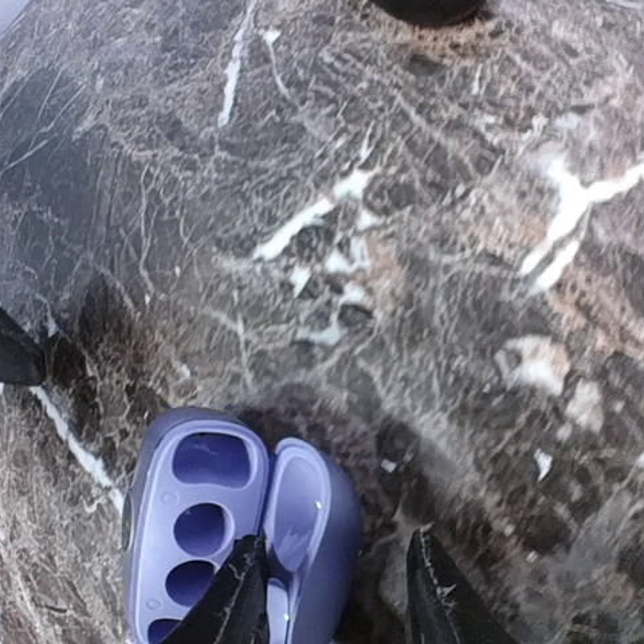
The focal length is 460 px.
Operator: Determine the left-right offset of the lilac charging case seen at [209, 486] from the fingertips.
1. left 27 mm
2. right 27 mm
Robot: 1
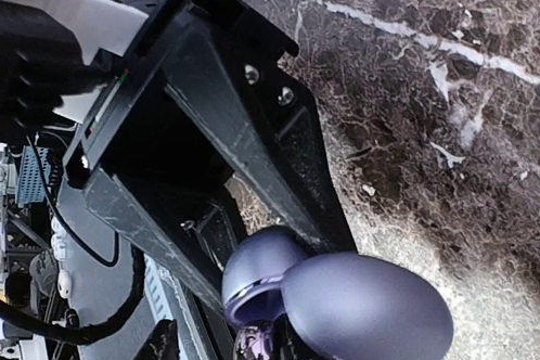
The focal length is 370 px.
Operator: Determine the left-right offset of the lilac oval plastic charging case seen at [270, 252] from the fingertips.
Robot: right 11 mm
